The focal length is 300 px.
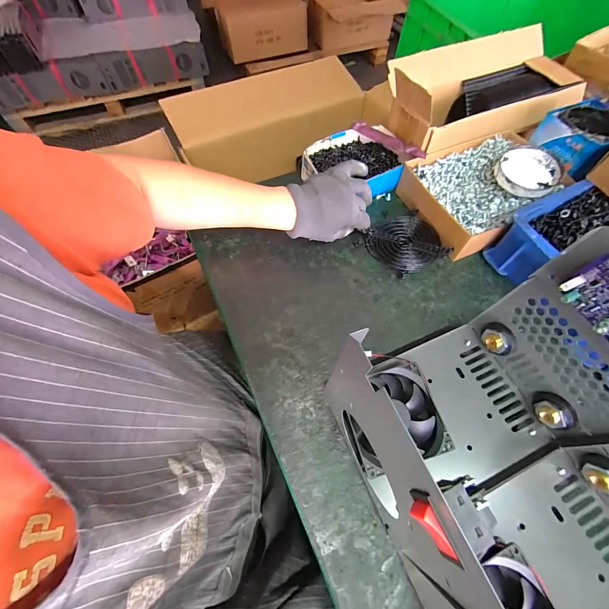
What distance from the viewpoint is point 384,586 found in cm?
27.1

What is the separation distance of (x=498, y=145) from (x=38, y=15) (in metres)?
2.42

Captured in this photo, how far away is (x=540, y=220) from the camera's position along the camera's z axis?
393 millimetres

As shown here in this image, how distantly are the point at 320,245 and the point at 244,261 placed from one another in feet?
0.38

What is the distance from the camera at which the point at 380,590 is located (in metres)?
0.27

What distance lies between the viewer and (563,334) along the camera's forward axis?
0.902ft

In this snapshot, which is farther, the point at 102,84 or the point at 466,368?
the point at 102,84

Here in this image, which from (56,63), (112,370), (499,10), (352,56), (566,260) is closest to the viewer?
(112,370)

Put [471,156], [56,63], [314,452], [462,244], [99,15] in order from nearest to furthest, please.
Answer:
[314,452]
[462,244]
[471,156]
[56,63]
[99,15]

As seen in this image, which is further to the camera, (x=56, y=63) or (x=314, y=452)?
(x=56, y=63)

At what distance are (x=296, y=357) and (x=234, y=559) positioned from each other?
247 millimetres

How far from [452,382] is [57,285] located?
15.06 inches

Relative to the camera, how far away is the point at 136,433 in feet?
0.76

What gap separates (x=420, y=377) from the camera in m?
0.32

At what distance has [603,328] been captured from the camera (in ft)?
0.71

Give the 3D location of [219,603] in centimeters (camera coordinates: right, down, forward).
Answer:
(-9.5, 33.2, 32.8)

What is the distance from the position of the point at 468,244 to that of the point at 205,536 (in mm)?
461

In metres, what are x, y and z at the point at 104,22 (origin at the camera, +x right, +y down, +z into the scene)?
(-1.117, -1.576, 1.652)

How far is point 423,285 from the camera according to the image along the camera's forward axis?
0.41 metres

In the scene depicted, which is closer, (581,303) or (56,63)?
(581,303)

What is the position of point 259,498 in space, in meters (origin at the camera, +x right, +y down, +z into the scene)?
(-0.060, 0.262, 0.398)

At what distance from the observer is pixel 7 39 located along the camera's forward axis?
1.30m

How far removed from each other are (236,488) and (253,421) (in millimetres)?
93
